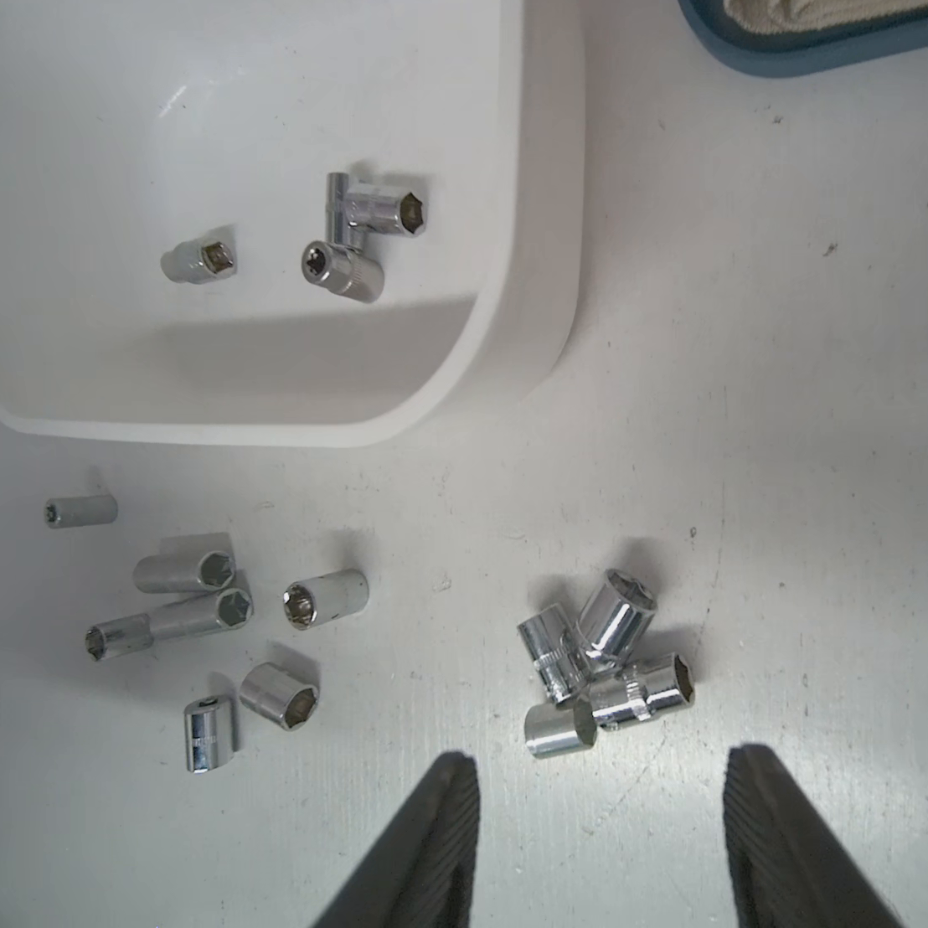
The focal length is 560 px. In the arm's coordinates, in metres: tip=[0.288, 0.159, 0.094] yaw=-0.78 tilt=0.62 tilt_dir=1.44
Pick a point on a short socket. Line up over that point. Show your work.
Short socket: pixel (550, 636)
Spot straight below the gripper: (676, 626)
Gap right in the image ≈ -0.037 m
Gap up in the image ≈ -0.004 m
Image right, in the arm's axes = (cos(yaw), sin(yaw)) = (cos(-0.78), sin(-0.78)) = (0.711, -0.703)
Image up, in the arm's axes = (-sin(yaw), cos(yaw)) = (0.703, 0.711)
Move = gap right × image right + gap up × image up = -0.037 × (0.711, -0.703) + (-0.004) × (0.703, 0.711) = (-0.029, 0.023) m
Target = tip + move = (0.288, 0.159) + (-0.029, 0.023) = (0.259, 0.182) m
Length of the move = √((-0.029)² + 0.023²) = 0.037 m
Lined up already (within 0.02 m)? 0.037 ≥ 0.02, so no
